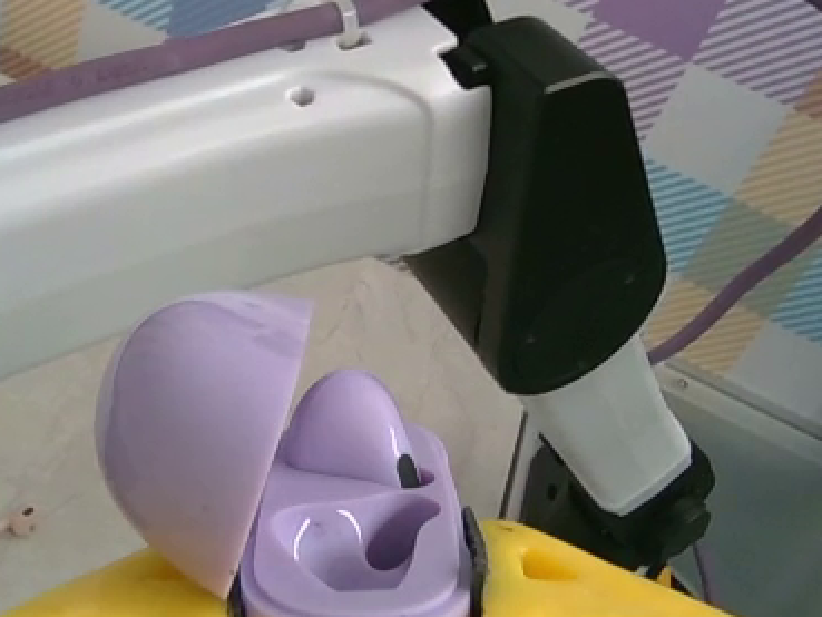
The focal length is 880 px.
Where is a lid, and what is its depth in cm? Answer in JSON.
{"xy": [197, 390], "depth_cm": 7.0}
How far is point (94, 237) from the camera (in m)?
0.183
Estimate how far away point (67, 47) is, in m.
0.879
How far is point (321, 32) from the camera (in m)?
0.209
